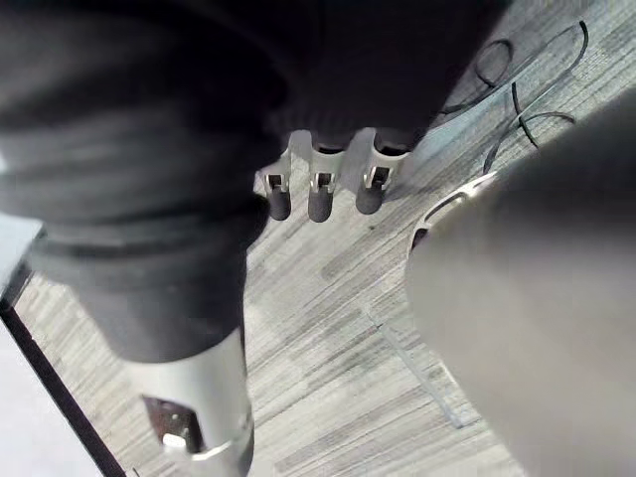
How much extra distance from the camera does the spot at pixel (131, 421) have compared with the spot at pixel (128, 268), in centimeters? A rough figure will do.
about 86 centimetres
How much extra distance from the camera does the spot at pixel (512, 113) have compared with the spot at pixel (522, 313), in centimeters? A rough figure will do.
about 38 centimetres
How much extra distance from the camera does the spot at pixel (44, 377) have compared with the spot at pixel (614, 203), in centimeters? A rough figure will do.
about 83 centimetres
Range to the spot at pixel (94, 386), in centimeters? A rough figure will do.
about 97 centimetres
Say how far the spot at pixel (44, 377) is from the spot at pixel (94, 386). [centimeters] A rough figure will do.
about 15 centimetres
